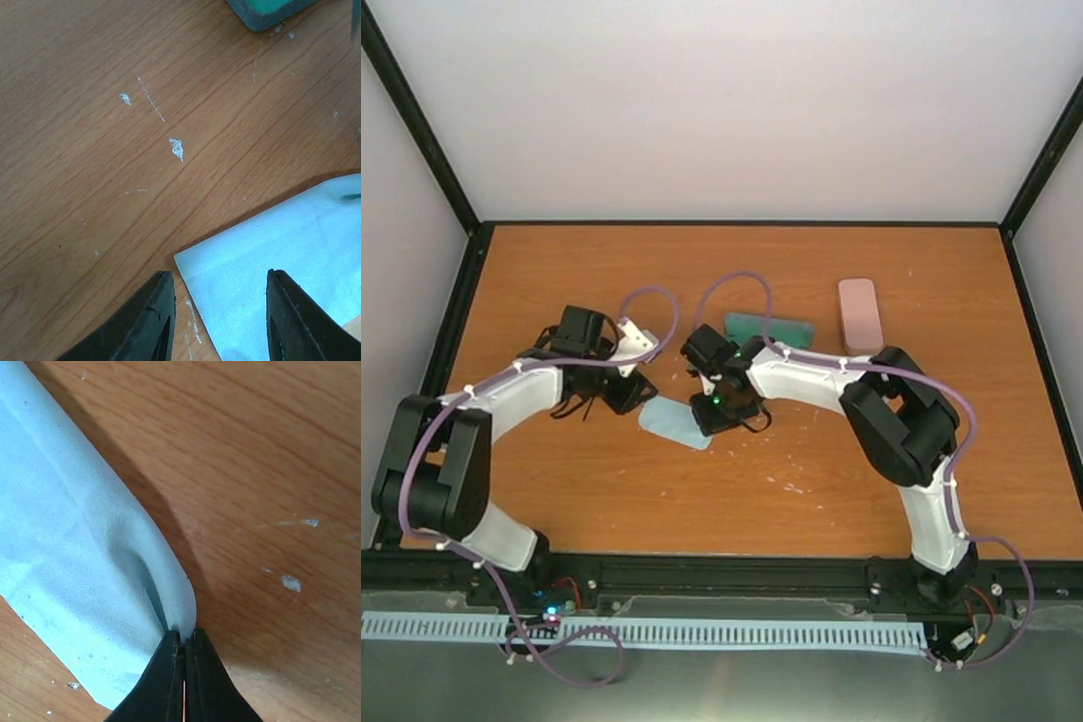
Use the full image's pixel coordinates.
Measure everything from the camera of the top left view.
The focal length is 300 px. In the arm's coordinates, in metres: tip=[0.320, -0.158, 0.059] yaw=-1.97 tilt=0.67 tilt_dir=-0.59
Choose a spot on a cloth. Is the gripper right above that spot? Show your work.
Cloth: pixel (317, 255)
Going straight down, the gripper lands at: (205, 275)
Gap right in the picture ≈ 0.059 m
Gap up in the picture ≈ 0.009 m
Picture right, in the arm's axes = (cos(yaw), sin(yaw)) = (cos(-1.97), sin(-1.97)) = (-0.389, -0.921)
Picture up, in the arm's axes = (-sin(yaw), cos(yaw)) = (0.921, -0.389)
Move = gap right · picture right + gap up · picture up = 0.059 · (-0.389, -0.921) + 0.009 · (0.921, -0.389) = (-0.015, -0.058) m
Goal = tip + move = (0.320, -0.158) + (-0.015, -0.058) = (0.305, -0.216) m
Distance to move = √((-0.015)² + (-0.058)²) = 0.060 m
Lined up (within 0.02 m)? 0.060 ≥ 0.02, so no
